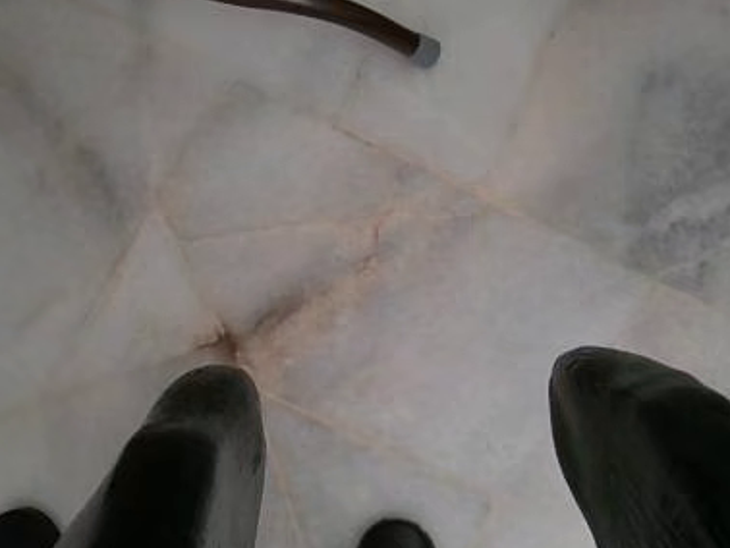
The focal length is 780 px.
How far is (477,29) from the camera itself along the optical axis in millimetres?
752

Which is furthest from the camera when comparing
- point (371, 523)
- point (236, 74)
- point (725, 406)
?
point (236, 74)

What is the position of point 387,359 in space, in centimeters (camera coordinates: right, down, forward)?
(1.9, 7.6, 68.0)

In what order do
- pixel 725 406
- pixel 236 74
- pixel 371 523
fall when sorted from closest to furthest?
1. pixel 725 406
2. pixel 371 523
3. pixel 236 74

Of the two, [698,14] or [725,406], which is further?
[698,14]

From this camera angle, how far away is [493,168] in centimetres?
72.1

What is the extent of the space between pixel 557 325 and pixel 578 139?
0.174m

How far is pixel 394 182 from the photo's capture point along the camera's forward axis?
2.359ft

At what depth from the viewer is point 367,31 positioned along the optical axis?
685 millimetres

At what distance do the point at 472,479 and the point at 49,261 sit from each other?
1.404 ft

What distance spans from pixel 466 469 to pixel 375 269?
19.0 centimetres

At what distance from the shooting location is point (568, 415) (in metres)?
0.104

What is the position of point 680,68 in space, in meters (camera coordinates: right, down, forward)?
(0.292, -0.190, 0.743)

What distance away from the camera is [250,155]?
72.9 cm

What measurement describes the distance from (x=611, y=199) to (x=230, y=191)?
1.132 feet

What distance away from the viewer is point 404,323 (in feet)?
2.257

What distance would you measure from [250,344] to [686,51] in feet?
1.598

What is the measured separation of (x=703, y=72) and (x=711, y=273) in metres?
0.191

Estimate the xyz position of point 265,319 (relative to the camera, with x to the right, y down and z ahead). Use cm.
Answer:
(-8.8, 4.2, 69.2)

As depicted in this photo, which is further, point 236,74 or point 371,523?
point 236,74

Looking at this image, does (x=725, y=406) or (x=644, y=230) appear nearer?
(x=725, y=406)

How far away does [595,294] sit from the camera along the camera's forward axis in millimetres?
694

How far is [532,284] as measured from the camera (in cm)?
69.6
